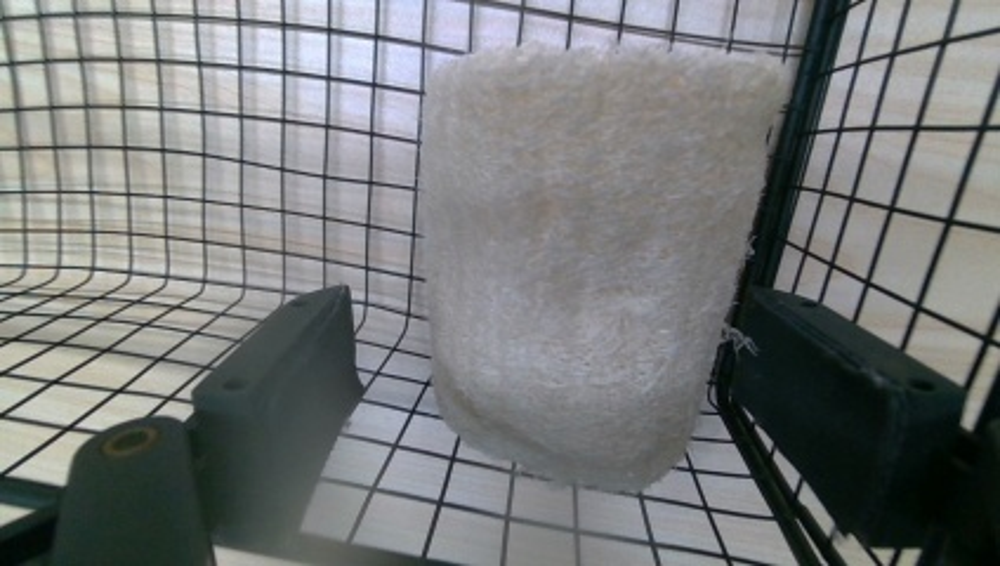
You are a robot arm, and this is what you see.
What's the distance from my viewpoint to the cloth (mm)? I'd estimate 81 mm.
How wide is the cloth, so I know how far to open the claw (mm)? Looks like 56 mm.
